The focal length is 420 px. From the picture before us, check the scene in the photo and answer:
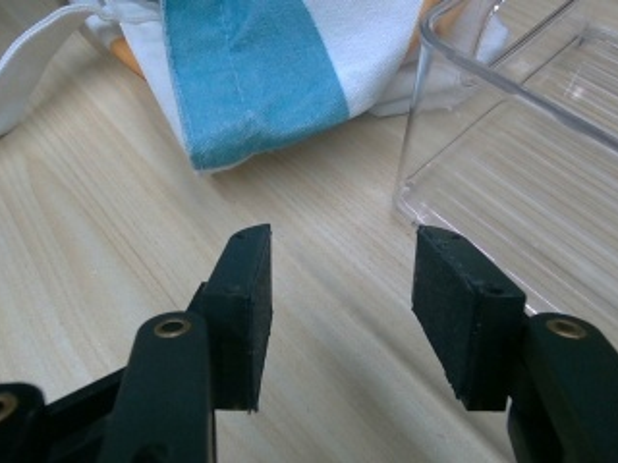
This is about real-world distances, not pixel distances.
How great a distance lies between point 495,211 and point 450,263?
94mm

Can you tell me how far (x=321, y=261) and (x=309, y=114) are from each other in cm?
5.4

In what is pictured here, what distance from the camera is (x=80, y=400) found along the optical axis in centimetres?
6.3

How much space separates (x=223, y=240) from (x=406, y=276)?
71 millimetres

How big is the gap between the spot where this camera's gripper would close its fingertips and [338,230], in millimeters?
52

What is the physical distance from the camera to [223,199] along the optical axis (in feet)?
0.570

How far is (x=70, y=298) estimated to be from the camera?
156mm

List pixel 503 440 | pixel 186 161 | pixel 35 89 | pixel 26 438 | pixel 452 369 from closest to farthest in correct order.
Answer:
pixel 26 438 → pixel 452 369 → pixel 503 440 → pixel 186 161 → pixel 35 89

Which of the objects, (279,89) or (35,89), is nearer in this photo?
(279,89)

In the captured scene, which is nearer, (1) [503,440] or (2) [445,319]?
(2) [445,319]

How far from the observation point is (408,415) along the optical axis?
0.426 feet

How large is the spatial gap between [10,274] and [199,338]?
13.8 cm

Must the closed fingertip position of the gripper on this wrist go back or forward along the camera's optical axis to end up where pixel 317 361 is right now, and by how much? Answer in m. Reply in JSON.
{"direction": "forward", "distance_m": 0.027}

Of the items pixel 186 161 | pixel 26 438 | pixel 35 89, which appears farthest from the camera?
pixel 35 89

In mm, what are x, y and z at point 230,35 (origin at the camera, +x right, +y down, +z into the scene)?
(-30, -76, 161)

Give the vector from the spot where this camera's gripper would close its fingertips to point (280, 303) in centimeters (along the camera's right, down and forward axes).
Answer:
(-1.9, 1.7, 3.7)

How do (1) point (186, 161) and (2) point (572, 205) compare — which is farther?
(1) point (186, 161)

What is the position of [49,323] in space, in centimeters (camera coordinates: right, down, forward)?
(-9.5, 3.3, 15.2)

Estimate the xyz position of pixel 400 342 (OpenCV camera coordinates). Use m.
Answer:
(0.031, 0.037, 0.141)

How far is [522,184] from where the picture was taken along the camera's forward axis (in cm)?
16.8

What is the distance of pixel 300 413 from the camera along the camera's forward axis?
0.433 ft

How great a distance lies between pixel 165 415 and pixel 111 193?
0.149 m

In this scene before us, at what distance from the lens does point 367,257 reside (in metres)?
0.157

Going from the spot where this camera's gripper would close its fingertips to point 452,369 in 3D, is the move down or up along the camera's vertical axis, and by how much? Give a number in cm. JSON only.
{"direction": "down", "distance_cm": 1.8}

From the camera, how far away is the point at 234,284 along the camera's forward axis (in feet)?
0.249

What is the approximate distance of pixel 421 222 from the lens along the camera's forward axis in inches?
6.40

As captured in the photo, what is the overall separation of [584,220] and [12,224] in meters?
0.230
